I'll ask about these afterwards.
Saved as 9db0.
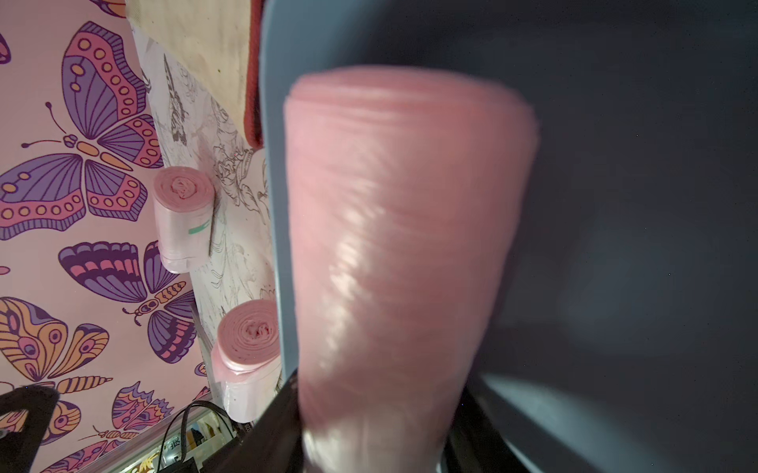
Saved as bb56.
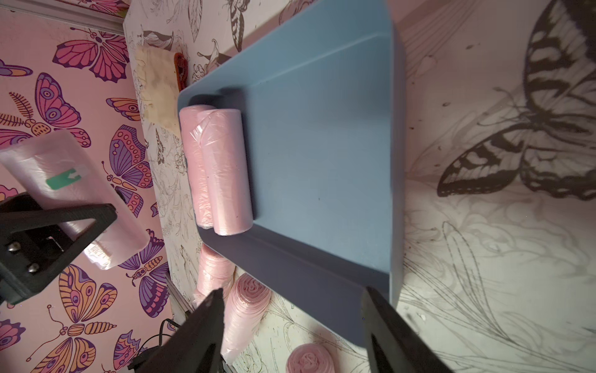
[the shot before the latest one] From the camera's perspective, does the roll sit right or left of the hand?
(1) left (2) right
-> 1
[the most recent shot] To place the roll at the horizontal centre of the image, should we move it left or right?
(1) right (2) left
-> 1
